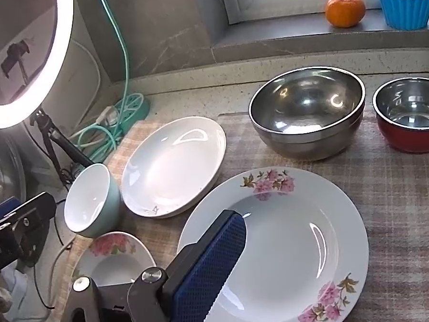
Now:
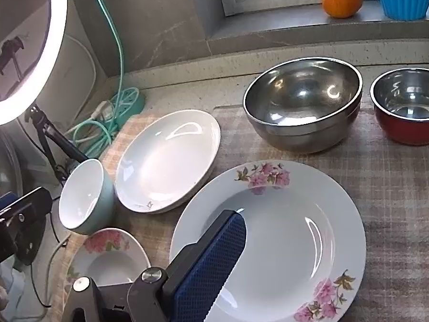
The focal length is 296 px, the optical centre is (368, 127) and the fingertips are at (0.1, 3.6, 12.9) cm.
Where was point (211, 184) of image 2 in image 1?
[217, 190]
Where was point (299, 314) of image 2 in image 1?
[303, 316]
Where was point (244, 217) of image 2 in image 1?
[246, 219]
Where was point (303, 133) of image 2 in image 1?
[307, 141]
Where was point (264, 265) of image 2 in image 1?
[268, 268]
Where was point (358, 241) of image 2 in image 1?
[361, 246]
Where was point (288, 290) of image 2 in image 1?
[293, 292]
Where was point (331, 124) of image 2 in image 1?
[335, 132]
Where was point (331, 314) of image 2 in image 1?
[335, 315]
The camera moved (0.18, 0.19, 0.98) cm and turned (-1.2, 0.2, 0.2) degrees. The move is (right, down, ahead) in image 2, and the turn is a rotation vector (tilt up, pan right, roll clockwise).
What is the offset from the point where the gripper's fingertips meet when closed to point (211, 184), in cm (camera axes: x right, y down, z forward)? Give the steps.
Match in image 1: (217, 190)
Lens distortion: too large to triangulate
Depth by eye ≈ 29.3 cm
Right of the camera ≈ -17.5 cm
Down from the camera ≈ 6.4 cm
From the fingertips = (right, down, depth) - fingertips = (-17.5, 6.4, 29.3) - (0.1, 3.6, 12.9) = (-17.6, 2.8, 16.4) cm
Between the fingers? no
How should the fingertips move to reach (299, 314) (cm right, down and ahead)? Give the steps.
Match in image 1: (303, 316)
Lens distortion: too large to triangulate
Depth by eye ≈ 20.7 cm
Right of the camera ≈ -5.8 cm
Down from the camera ≈ 15.6 cm
From the fingertips = (right, down, depth) - fingertips = (-5.8, 15.6, 20.7) - (0.1, 3.6, 12.9) = (-5.9, 12.0, 7.8) cm
Between the fingers? no
